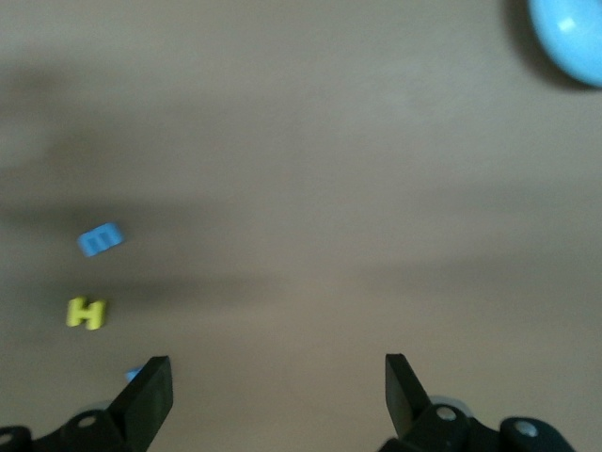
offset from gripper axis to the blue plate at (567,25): Right by 26.4 cm and up by 22.9 cm
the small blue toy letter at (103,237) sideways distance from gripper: Left by 18.8 cm
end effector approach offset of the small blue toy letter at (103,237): 20.7 cm
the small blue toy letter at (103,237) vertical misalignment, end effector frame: Up by 2.6 cm
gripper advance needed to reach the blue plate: 20.5 cm
